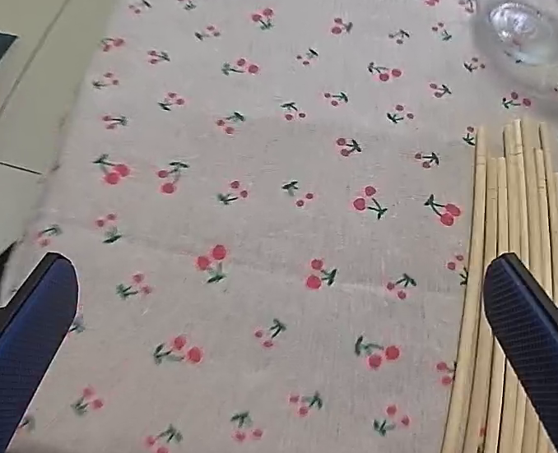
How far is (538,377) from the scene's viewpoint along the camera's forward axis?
8.9cm

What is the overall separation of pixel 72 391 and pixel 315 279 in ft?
0.37

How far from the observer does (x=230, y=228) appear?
0.23 meters

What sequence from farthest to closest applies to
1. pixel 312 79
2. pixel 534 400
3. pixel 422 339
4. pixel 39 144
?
pixel 39 144
pixel 312 79
pixel 422 339
pixel 534 400

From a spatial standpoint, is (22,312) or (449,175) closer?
(22,312)

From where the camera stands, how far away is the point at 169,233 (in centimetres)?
22.5

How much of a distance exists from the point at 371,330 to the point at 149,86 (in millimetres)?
168

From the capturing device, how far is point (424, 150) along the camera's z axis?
0.25 meters

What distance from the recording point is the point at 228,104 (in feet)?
0.84

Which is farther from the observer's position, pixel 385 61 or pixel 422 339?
pixel 385 61

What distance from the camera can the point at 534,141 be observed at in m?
0.25

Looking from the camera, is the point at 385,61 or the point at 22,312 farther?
the point at 385,61

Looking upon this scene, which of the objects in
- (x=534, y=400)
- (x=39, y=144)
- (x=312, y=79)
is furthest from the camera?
(x=39, y=144)

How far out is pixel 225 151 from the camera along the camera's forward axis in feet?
0.80

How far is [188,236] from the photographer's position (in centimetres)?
22.4

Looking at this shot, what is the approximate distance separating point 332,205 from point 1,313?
6.63 inches

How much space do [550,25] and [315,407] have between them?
0.24 metres

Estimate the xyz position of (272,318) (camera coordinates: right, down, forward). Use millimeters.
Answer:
(-3, 39, 211)

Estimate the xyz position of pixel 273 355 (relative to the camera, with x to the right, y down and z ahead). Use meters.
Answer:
(-0.002, 0.053, 0.204)

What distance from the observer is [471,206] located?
237 mm

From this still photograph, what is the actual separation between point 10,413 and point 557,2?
11.78 inches

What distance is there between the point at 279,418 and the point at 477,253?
0.377ft

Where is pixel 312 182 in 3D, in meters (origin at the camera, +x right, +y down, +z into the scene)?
(0.016, -0.021, 0.239)
